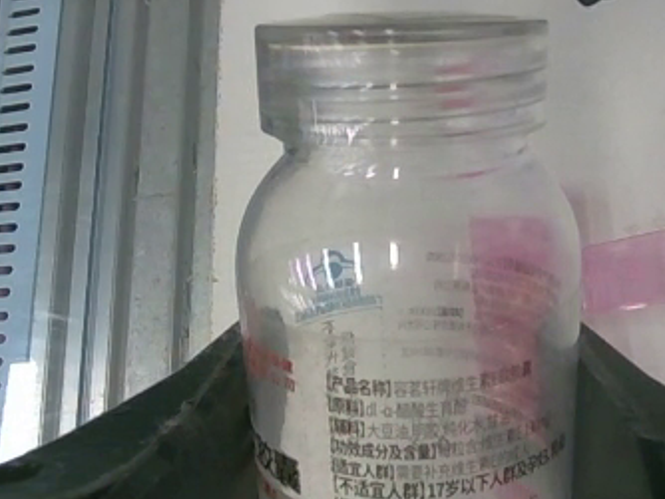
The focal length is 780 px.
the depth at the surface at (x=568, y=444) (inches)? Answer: From where the picture was taken, the surface at (x=568, y=444) is about 4.5 in away.
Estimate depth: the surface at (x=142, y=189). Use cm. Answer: The distance from the camera to the surface at (x=142, y=189) is 38.8 cm.
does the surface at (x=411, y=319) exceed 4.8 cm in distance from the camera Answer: Yes.
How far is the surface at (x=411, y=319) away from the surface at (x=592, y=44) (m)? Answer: Measured in 3D, the distance from the surface at (x=411, y=319) to the surface at (x=592, y=44) is 0.294 m.
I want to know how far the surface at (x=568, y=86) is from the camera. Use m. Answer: Along the camera's viewing axis, the surface at (x=568, y=86) is 0.344 m out.
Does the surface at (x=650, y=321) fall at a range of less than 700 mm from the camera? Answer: Yes.
